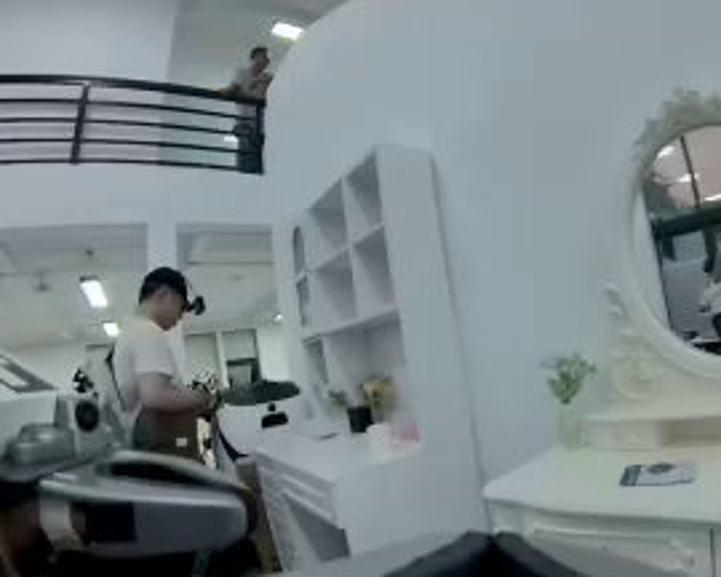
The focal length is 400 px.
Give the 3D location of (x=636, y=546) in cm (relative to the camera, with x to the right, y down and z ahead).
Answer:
(46.0, 45.9, 50.7)

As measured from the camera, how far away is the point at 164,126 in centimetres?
368.4

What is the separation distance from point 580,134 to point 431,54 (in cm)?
95.9

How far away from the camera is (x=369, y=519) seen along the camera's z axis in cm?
121.6

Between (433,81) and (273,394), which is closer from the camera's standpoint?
(433,81)

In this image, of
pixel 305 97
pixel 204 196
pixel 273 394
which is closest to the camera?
pixel 273 394

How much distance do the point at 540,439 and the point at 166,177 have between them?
3.390m

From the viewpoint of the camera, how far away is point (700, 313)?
2.490 ft

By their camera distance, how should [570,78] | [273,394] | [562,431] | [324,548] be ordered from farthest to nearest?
[273,394] > [324,548] > [570,78] > [562,431]

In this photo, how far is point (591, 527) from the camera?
1.902ft

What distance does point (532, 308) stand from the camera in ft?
4.105

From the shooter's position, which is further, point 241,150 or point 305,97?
point 241,150

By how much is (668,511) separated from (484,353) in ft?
3.251

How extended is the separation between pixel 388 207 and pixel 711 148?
3.685 ft

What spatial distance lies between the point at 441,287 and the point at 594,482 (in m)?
1.031

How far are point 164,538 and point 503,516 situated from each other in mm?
841

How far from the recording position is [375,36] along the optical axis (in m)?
2.197

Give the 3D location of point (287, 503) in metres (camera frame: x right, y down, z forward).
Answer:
(-0.367, 0.932, 1.703)

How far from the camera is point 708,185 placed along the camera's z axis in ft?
2.457

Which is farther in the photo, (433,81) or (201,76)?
(201,76)

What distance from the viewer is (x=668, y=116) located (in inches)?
30.97

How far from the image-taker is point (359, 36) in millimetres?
2370

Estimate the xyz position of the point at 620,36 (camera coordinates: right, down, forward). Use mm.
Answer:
(705, -786, 942)
